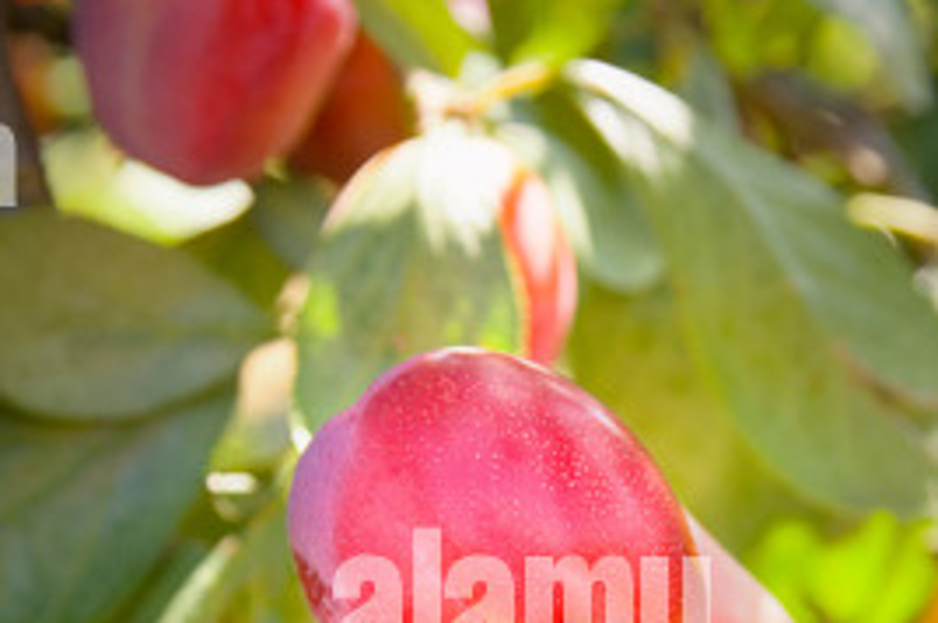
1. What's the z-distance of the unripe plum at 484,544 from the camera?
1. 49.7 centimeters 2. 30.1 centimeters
2
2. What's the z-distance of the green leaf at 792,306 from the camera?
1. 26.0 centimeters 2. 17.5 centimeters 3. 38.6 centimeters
3
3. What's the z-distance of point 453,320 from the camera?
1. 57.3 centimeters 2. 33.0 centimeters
2
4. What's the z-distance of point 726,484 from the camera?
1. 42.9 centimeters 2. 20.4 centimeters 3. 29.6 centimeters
1
